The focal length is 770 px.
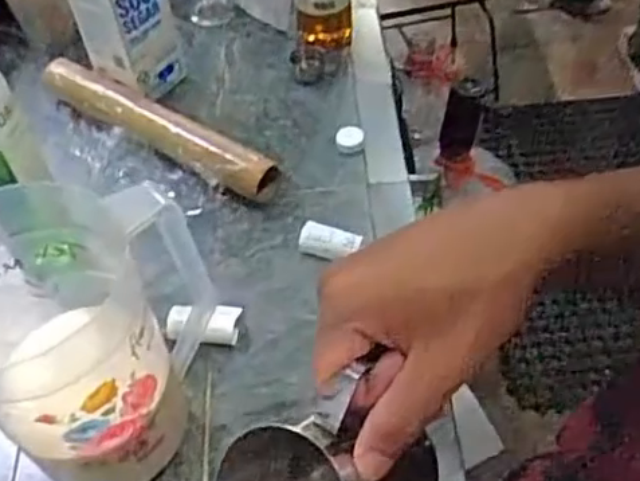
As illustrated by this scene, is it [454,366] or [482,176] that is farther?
[482,176]

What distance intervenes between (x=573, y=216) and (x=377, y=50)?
606mm

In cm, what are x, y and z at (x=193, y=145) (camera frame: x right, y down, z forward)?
(-12.5, -9.4, 76.3)

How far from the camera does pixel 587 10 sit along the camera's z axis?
2709 mm

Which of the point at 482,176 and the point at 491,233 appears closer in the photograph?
the point at 491,233

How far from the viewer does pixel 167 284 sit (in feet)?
2.242

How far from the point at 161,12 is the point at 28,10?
0.231m

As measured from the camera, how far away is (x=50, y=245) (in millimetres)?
519

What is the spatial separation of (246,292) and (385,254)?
0.364m

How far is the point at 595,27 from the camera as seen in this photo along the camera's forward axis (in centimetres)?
260.1

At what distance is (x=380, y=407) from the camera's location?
318 millimetres

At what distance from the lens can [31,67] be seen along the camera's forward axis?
934mm

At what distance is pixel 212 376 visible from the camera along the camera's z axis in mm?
631

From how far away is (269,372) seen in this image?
2.070 ft

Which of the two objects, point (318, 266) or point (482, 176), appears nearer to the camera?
point (318, 266)

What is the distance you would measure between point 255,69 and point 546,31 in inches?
78.40

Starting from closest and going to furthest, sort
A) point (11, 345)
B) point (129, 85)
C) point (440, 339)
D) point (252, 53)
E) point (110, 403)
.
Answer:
point (440, 339), point (110, 403), point (11, 345), point (129, 85), point (252, 53)

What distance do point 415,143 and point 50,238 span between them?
4.151 ft

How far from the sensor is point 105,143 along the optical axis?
2.628 ft

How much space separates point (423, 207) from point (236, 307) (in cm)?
44.2

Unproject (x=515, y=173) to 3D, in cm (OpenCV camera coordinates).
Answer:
(39.4, -13.4, 154.2)

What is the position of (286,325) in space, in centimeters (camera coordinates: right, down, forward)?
(-2.9, 7.3, 66.2)

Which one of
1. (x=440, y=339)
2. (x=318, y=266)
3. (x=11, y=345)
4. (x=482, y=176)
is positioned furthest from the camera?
(x=482, y=176)
